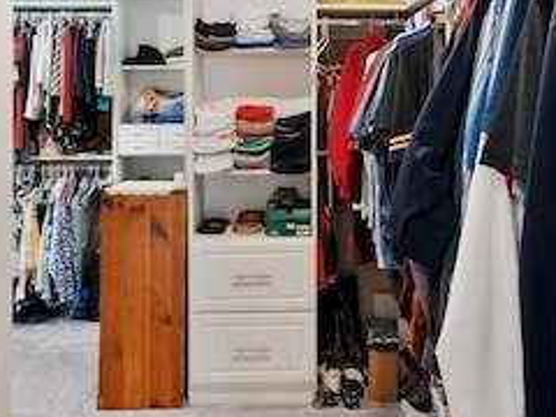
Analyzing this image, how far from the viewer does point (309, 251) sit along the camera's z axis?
2.91 metres

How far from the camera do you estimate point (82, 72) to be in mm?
4054

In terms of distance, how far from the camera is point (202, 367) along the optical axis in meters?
2.98

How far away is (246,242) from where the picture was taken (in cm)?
293

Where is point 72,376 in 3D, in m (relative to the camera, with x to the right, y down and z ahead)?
(-1.01, 0.81, 3.40)

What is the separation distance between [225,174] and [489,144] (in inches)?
92.7

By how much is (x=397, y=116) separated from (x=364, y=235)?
1075 millimetres

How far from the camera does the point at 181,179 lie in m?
3.20

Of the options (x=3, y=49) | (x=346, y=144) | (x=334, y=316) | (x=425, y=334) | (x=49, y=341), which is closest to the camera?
(x=3, y=49)

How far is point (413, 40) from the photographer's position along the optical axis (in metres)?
1.99

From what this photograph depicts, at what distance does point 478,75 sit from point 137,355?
7.39 ft

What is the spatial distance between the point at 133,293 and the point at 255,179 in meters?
0.82

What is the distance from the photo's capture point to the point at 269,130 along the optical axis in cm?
302

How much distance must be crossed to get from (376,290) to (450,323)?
7.73 feet

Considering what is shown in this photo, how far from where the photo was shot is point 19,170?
14.2ft

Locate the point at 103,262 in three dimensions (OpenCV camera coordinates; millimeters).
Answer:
(-768, 221, 2958)

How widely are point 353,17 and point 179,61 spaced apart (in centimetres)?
130

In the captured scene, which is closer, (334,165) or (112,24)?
(334,165)

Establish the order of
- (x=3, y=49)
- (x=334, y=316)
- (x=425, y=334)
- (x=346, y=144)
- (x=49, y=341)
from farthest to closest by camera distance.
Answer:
(x=49, y=341), (x=334, y=316), (x=346, y=144), (x=425, y=334), (x=3, y=49)

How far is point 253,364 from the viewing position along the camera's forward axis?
9.76 feet

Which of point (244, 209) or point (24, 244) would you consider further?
point (24, 244)

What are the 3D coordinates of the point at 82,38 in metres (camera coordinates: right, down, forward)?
(-1.24, -1.10, 4.05)
